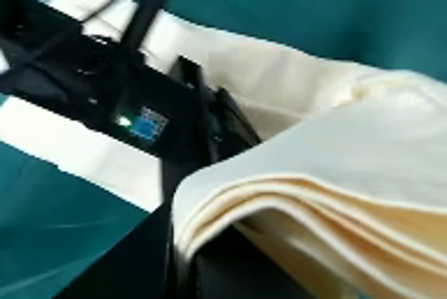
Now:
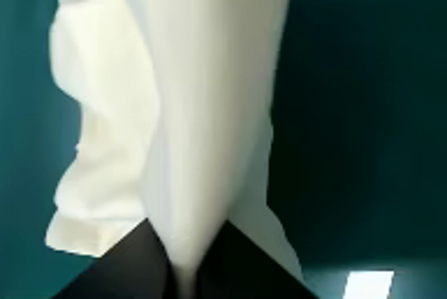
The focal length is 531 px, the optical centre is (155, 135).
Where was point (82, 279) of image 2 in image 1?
on the gripper
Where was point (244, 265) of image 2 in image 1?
on the gripper
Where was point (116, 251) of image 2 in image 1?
on the gripper
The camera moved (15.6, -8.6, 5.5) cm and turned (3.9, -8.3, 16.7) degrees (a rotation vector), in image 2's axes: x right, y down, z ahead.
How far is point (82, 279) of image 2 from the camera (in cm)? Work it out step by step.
Same point in image 1: it moves with the camera, so can't triangulate
Depth by eye ≈ 11.6 cm
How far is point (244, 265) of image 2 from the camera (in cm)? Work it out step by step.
Same point in image 1: it moves with the camera, so can't triangulate
Depth by eye ≈ 12.1 cm
